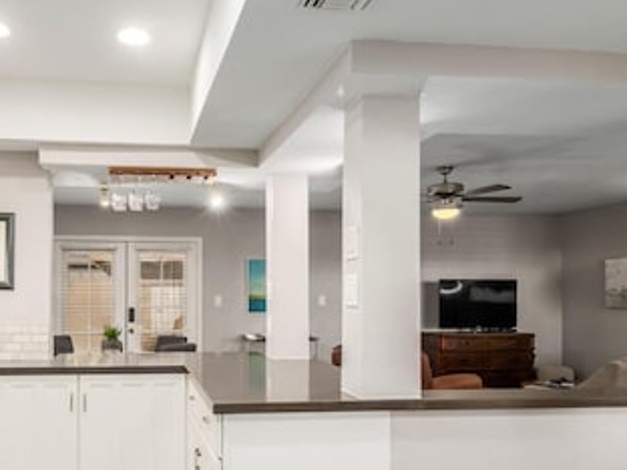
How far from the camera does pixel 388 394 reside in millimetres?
2350

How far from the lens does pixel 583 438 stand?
2527mm

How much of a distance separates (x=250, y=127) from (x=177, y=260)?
13.1 ft

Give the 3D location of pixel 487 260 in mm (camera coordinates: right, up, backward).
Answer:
(2215, -372, -8497)

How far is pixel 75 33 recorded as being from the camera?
2834 millimetres

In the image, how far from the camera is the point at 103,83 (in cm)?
348

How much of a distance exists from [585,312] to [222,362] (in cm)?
620

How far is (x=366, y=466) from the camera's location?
88.6 inches

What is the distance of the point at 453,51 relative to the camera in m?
2.37

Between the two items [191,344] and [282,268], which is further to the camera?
[191,344]

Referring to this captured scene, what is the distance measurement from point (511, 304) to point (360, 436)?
6.52m

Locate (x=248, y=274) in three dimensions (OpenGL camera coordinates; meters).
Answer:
(-0.81, -0.48, -7.20)

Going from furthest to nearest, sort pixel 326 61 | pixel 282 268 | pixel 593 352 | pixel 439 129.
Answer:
pixel 593 352, pixel 282 268, pixel 439 129, pixel 326 61

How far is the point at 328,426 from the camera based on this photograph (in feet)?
7.30

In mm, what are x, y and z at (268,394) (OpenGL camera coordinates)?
(-185, -635, -2334)

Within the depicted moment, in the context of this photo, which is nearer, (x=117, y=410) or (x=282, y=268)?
(x=117, y=410)

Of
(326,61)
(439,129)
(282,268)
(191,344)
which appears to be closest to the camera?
(326,61)

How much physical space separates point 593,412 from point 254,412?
1.36 m

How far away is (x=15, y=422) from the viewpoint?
2.98 m

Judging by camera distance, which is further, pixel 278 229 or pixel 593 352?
pixel 593 352

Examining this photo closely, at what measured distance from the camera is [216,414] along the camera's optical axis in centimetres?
214

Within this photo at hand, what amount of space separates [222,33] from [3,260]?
2.20 meters

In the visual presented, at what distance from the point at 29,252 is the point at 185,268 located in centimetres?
344
